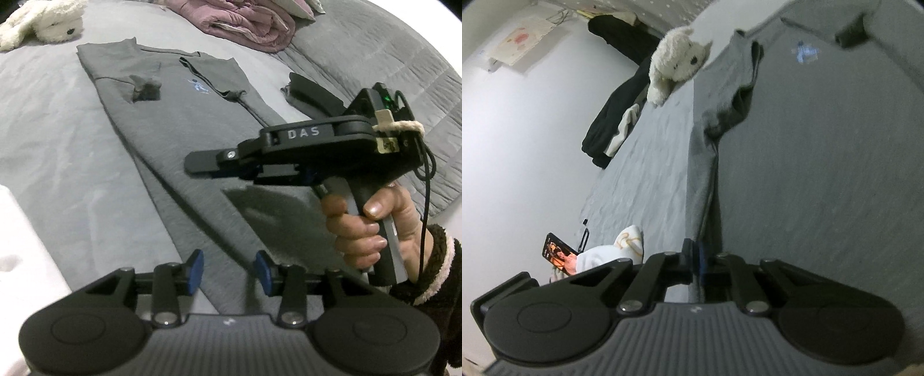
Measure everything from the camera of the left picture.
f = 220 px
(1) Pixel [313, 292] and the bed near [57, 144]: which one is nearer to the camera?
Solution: pixel [313, 292]
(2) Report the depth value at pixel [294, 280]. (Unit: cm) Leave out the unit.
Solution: 8.4
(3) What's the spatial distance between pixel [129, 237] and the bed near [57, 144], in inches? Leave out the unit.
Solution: 4.6
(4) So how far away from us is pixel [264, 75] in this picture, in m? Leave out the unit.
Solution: 0.571
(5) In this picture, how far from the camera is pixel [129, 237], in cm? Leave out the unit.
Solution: 14.3
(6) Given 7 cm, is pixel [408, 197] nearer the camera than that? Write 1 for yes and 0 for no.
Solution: 0
